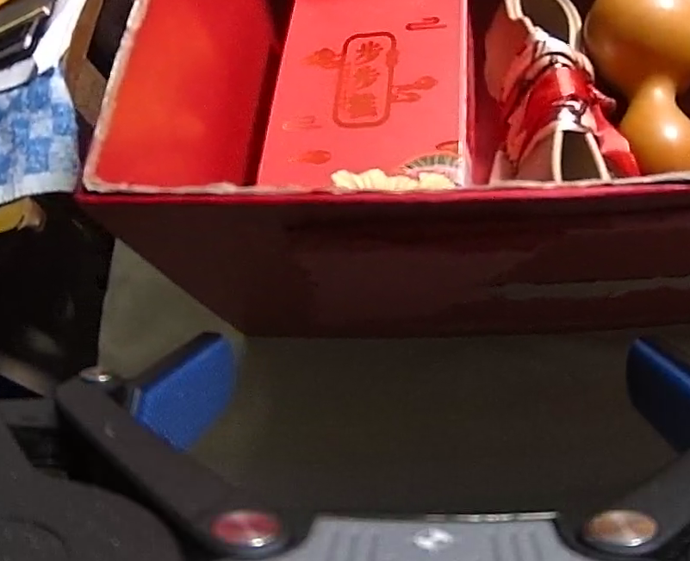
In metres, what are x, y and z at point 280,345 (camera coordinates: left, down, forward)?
(0.027, 0.028, 0.270)

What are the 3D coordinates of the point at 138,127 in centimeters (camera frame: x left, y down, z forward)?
(6.3, -4.3, 18.1)

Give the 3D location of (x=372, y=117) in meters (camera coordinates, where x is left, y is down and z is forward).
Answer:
(-0.010, -0.062, 0.241)

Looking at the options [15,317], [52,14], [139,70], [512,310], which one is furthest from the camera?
[15,317]

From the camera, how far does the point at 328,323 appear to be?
0.792ft

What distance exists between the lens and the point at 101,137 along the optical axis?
16.3 centimetres

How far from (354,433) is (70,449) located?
0.167m

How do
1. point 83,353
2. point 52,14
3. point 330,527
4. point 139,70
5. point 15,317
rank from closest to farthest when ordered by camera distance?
point 330,527
point 139,70
point 52,14
point 15,317
point 83,353

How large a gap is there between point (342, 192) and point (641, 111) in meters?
0.154

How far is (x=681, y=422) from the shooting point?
10.6 centimetres

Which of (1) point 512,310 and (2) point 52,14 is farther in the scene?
(2) point 52,14

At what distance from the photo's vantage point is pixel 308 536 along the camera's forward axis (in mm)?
64

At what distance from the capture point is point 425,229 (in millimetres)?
151

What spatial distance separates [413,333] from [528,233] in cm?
10.6

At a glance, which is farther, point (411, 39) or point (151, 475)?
point (411, 39)

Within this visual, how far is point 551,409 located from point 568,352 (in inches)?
0.95

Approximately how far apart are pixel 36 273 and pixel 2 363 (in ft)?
0.490

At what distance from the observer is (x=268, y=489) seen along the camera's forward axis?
0.251 meters

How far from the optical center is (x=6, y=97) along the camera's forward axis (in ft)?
1.241

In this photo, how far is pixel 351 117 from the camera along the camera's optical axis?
243 millimetres

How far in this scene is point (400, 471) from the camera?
24.2cm

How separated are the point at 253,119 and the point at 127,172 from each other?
111 mm

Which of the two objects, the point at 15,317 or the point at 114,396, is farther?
the point at 15,317
